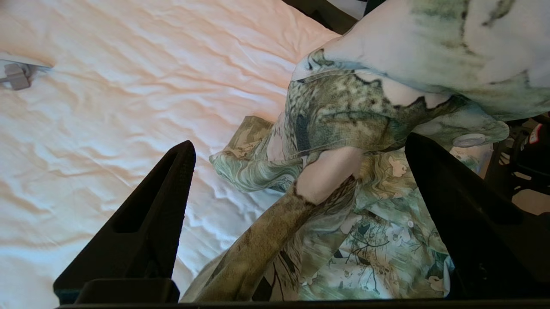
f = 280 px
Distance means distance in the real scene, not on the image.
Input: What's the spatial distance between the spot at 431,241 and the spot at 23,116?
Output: 77.7 cm.
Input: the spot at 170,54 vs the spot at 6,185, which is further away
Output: The spot at 170,54.
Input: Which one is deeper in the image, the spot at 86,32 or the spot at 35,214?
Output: The spot at 86,32.
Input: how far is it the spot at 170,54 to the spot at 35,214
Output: 39.1 cm.
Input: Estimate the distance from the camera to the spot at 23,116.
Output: 52.2 cm.
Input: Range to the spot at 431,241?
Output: 47.3 cm.
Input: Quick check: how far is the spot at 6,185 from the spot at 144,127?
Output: 24.0 cm.
